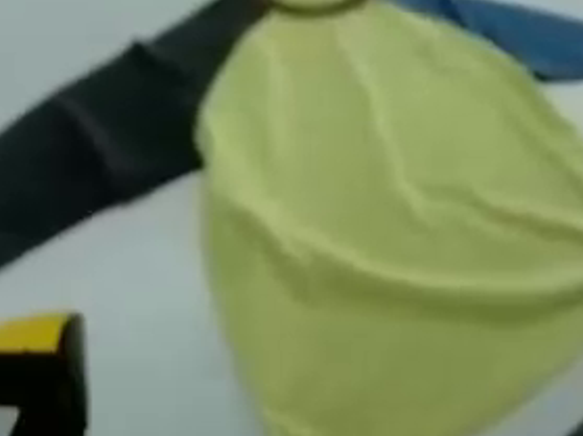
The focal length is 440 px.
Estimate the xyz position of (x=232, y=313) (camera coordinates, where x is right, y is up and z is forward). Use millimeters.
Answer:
(-36, -59, 266)

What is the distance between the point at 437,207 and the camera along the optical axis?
310 mm

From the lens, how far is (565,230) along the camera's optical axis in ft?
1.00

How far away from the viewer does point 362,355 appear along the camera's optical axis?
261mm

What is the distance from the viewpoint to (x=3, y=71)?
34.0 cm

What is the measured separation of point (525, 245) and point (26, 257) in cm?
35.8

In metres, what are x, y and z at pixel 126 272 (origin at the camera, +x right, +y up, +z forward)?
(-0.107, -0.038, 0.276)

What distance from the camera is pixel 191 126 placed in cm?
32.8

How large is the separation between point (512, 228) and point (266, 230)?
0.18 m

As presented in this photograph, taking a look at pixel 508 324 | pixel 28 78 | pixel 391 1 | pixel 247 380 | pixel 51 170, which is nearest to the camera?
pixel 247 380

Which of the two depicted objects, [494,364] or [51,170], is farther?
[51,170]

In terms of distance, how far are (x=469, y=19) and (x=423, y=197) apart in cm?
24.2

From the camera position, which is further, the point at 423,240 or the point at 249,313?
the point at 423,240

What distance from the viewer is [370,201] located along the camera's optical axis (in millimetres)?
309

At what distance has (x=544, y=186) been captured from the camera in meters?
0.33

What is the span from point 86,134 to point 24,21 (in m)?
0.19

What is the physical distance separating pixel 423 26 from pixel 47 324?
426 millimetres

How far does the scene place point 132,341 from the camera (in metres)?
0.26

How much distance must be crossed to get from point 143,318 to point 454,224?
0.722 ft

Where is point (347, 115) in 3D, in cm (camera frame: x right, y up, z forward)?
(4.4, 8.1, 34.2)

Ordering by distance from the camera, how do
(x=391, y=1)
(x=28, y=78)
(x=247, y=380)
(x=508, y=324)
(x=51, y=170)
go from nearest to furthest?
(x=247, y=380) < (x=508, y=324) < (x=51, y=170) < (x=28, y=78) < (x=391, y=1)

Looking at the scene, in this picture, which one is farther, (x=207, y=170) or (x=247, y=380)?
(x=207, y=170)

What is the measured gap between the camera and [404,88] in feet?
1.19
